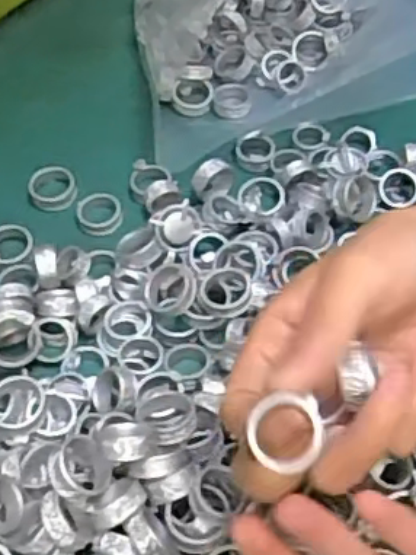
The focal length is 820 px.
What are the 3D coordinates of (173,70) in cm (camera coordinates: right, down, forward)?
(-2.3, -13.8, 54.0)

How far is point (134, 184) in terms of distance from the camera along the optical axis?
0.500m

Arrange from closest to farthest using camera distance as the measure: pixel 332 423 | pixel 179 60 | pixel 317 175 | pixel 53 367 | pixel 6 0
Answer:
pixel 332 423, pixel 53 367, pixel 317 175, pixel 179 60, pixel 6 0

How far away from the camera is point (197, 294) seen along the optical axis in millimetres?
430

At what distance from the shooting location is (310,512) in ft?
0.875

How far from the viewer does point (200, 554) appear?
1.151 feet

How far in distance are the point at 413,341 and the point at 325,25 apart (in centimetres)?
32.5

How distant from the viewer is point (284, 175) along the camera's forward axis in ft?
1.587

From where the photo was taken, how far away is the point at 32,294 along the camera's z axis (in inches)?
17.24

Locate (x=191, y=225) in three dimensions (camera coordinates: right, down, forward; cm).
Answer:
(-0.9, -3.0, 45.8)

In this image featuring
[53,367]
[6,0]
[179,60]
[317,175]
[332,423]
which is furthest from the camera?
[6,0]

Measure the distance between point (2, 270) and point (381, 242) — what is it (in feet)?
0.830

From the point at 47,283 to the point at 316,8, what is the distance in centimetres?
27.3

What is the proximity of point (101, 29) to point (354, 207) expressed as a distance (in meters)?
0.265

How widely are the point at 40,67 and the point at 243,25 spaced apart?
0.500 ft

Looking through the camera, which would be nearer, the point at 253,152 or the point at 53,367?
the point at 53,367

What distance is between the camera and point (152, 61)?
21.71 inches

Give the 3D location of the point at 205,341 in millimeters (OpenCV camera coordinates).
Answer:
(-1, 33, 428)

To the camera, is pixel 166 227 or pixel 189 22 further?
pixel 189 22

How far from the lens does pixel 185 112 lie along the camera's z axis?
21.25 inches

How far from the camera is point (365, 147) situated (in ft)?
1.701

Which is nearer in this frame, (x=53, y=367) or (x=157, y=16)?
(x=53, y=367)

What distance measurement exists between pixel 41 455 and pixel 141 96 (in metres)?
0.271
